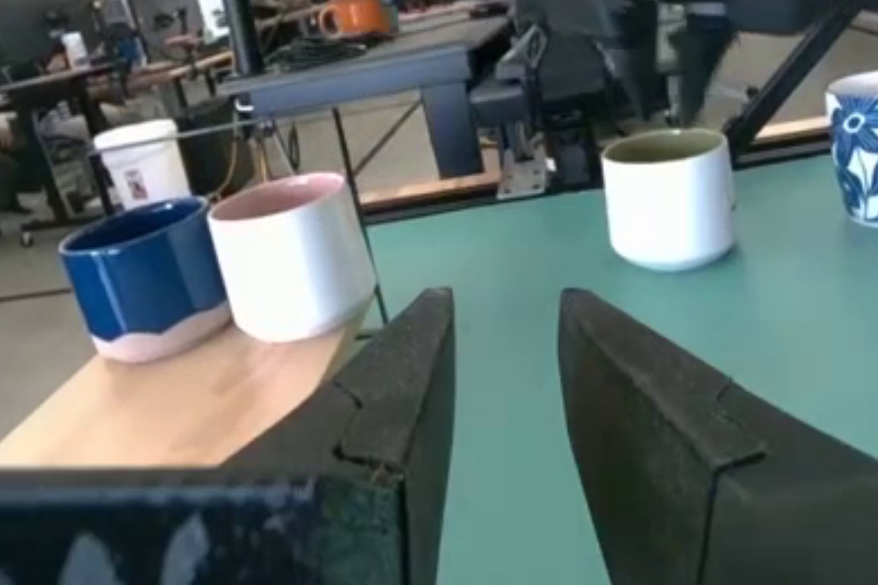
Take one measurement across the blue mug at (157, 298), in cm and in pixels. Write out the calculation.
Actual size ≈ 10.7 cm
Edge pixels: (128, 212), (175, 351)
Size in the image = √((175 - 128)² + (351 - 212)²) = 147 px
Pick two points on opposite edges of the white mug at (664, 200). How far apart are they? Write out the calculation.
Actual size ≈ 9.4 cm
Edge pixels: (606, 206), (731, 194)
Size in the image = √((731 - 606)² + (206 - 194)²) = 126 px
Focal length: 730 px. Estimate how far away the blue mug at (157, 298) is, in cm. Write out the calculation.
Distance from the camera = focal length × actual size / size in the image = 730 × 10.7 / 147 = 53.1 cm
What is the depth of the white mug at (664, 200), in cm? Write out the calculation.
Distance from the camera = focal length × actual size / size in the image = 730 × 9.4 / 126 = 54.5 cm
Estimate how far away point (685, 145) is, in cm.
59.1
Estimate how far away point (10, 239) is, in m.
4.676
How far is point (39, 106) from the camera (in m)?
4.517
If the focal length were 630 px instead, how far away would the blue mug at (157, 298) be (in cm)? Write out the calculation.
Distance from the camera = focal length × actual size / size in the image = 630 × 10.7 / 147 = 45.9 cm
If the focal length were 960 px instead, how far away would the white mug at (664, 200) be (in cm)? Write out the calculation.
Distance from the camera = focal length × actual size / size in the image = 960 × 9.4 / 126 = 71.6 cm
